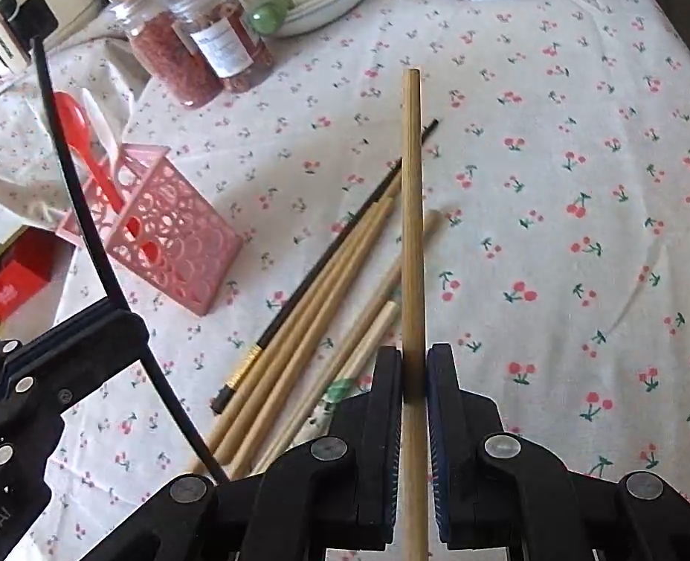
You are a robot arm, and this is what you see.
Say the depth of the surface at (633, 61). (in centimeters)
Maybe 26.6 centimeters.

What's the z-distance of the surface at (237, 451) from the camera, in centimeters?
About 25.8 centimeters from the camera.

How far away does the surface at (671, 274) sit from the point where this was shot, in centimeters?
Depth: 20.0 centimeters.

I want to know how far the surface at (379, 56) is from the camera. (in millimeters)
Estimated at 369 millimeters.

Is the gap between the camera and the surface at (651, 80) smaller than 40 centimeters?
Yes

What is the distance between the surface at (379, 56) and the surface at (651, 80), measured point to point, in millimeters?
About 231 millimeters apart.

